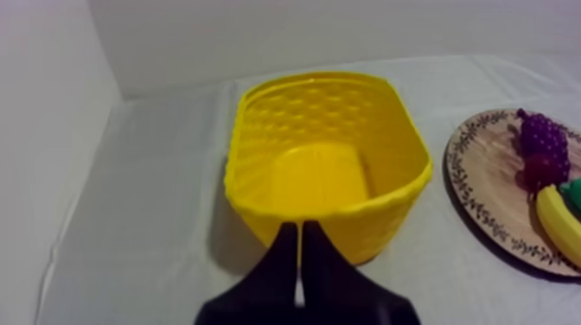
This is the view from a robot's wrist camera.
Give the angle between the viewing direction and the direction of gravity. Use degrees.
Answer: 47°.
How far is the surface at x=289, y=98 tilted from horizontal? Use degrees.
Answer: 87°.
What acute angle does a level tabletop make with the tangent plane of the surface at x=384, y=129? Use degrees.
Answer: 78°.
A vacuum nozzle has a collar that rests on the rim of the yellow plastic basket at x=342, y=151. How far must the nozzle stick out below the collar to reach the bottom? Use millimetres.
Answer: 112 mm.
